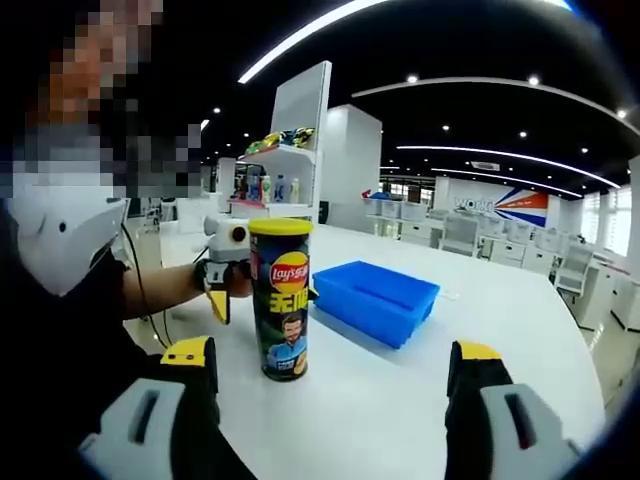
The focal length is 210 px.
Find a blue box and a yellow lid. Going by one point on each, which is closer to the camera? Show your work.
Blue box: at (345, 289), depth ~ 37.5 cm
Yellow lid: at (281, 227), depth ~ 18.7 cm
Depths: 18.7 < 37.5
Closer to the camera: yellow lid
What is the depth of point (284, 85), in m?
1.595
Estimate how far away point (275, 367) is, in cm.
22.1
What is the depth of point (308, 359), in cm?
28.7
